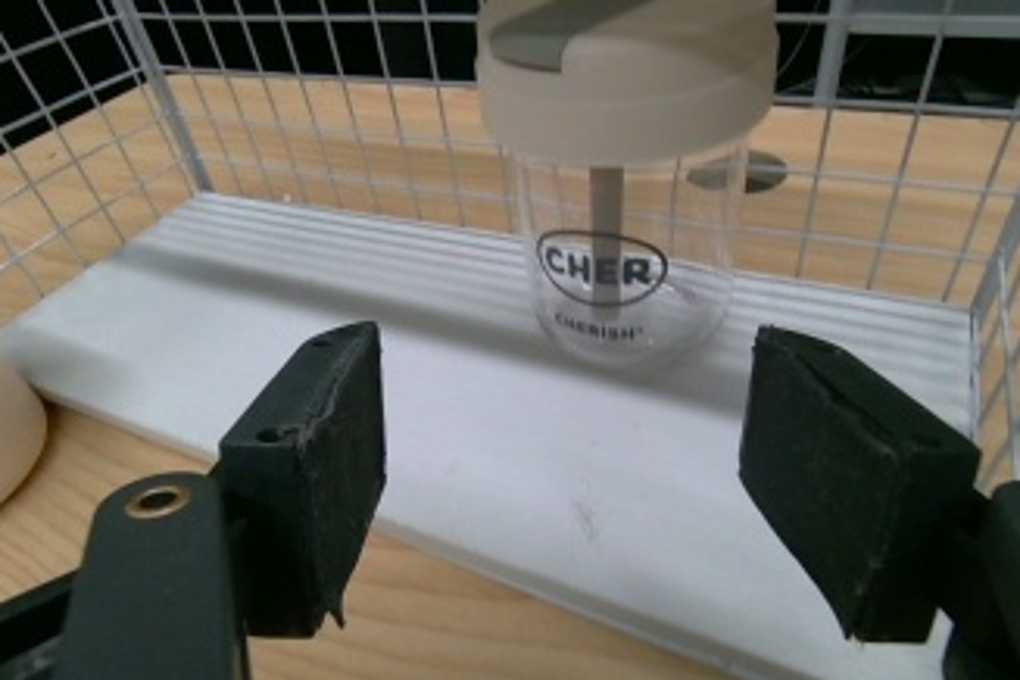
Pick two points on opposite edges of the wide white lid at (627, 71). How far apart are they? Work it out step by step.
Real size ≈ 7.6 cm
Edge pixels: (478, 71), (772, 71)
Size in the image = 772 - 478 = 294 px
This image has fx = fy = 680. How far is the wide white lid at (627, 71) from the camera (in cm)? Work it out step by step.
Distance = focal length · real size / size in the image = 680 · 7.6 / 294 = 17.6 cm
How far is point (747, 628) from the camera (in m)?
0.167
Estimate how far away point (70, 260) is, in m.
0.389
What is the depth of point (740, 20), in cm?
16.2
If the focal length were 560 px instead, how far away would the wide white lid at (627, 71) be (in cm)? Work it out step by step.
Distance = focal length · real size / size in the image = 560 · 7.6 / 294 = 14.5 cm
